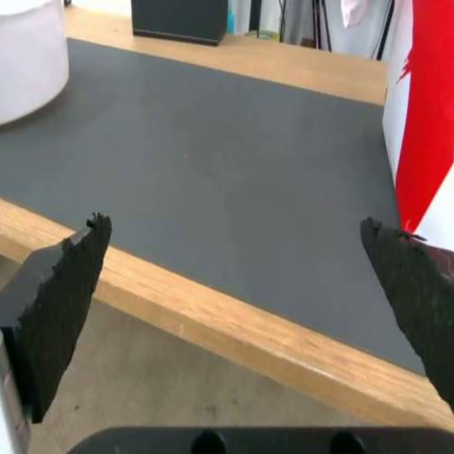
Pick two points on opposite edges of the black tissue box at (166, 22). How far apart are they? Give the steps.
True size: about 21.5 cm
Opposite edges: (132, 22), (226, 22)
Size in pixels = 226 - 132 = 94 px
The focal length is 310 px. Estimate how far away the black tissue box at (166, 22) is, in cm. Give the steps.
Depth = focal length * true size / size in pixels = 310 * 21.5 / 94 = 70.9 cm
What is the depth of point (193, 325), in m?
0.222
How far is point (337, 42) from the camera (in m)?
2.596
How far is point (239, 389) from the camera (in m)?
0.991
